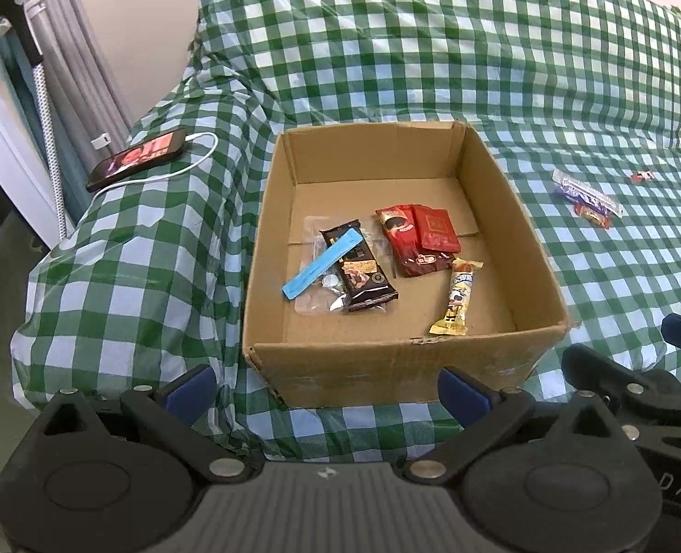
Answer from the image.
The vector from the yellow snack bar at (458, 298) to the open cardboard box at (513, 199) has a length of 128 mm.
The actual distance between the dark chocolate bar at (362, 268) and the blue stick at (323, 263) is close to 45 mm.
Of pixel (73, 245) and the phone at (139, 159), the one sitting further away is the phone at (139, 159).
From where the picture was taken, the blue stick at (323, 263) is about 389 mm away.
The distance from pixel (73, 245) to the phone at (139, 159) is 151 mm.
